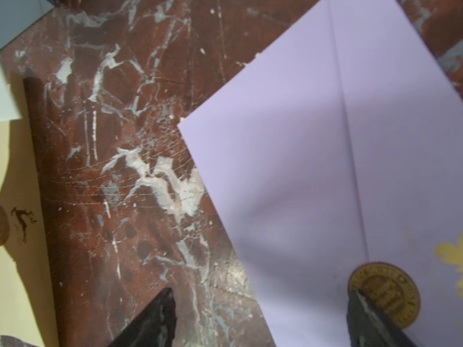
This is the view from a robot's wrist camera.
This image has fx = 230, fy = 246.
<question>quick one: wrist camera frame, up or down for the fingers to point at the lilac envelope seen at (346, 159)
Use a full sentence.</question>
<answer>To be aimed dead at the lilac envelope, I should move in my camera view up.</answer>
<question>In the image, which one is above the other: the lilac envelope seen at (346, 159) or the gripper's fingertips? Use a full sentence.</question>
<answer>The lilac envelope seen at (346, 159) appears above the gripper's fingertips in the image.</answer>
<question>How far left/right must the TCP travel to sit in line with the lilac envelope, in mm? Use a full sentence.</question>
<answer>Taken left-right from the claw, the lilac envelope is located 35 mm to the right.</answer>
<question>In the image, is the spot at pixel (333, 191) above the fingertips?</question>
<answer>Yes.</answer>
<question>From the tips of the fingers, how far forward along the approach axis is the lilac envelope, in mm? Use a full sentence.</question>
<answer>Ignoring sideways offset, the lilac envelope is ahead of the fingertips along the approach axis by 23 mm.</answer>
